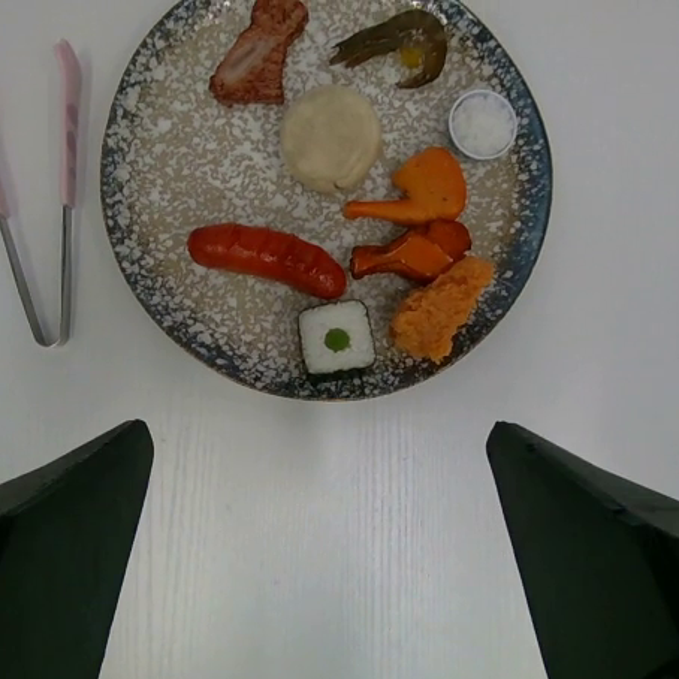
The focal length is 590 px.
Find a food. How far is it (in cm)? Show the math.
Pixel: (331, 127)
Opposite edges: (331, 85), (331, 192)
Size in pixels = 192 - 85 = 107 px
Physical size: about 5.8 cm
Distance = focal length * physical size / size in pixels = 590 * 5.8 / 107 = 32.0 cm
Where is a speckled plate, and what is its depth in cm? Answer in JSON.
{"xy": [190, 163], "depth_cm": 35.6}
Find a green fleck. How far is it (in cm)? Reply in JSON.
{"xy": [337, 340], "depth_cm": 33.1}
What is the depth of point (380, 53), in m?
0.367
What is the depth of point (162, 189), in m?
0.353
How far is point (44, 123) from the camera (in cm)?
35.8
